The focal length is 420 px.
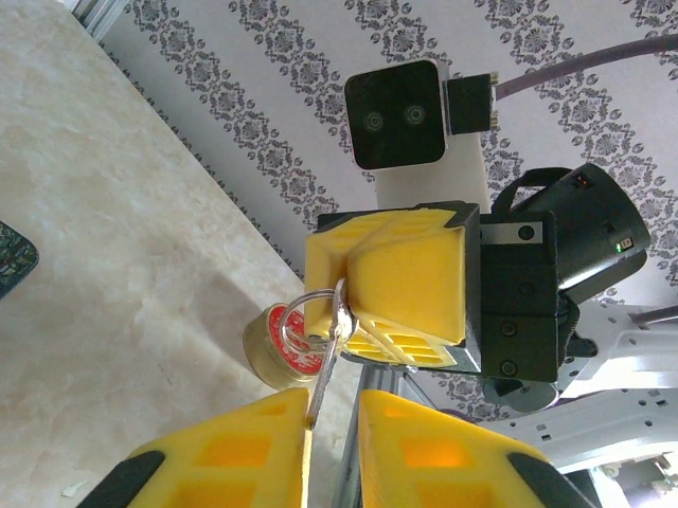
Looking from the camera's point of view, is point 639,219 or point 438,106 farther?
point 639,219

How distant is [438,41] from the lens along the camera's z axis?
59.0cm

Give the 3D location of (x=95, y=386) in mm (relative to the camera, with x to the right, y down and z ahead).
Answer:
(-181, 99, 317)

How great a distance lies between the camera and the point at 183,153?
0.62m

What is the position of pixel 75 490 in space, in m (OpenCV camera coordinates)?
(-0.166, 0.151, 0.267)

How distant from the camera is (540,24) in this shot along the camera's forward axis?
0.56m

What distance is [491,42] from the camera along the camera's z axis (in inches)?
22.55

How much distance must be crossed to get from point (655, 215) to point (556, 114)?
20.3 centimetres

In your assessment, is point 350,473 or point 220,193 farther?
point 220,193

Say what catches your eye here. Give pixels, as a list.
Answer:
- padlock (278,347)
- key (324,373)
- single wire ring (307,296)

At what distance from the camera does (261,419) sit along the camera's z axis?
0.07 metres

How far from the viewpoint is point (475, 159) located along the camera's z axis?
181 mm

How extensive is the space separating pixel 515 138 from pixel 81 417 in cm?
60.0

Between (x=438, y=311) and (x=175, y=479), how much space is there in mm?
76

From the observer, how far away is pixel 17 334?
294mm

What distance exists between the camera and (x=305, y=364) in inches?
18.49

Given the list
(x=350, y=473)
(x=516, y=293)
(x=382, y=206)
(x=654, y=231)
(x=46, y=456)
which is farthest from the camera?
(x=654, y=231)

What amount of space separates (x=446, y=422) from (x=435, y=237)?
54mm
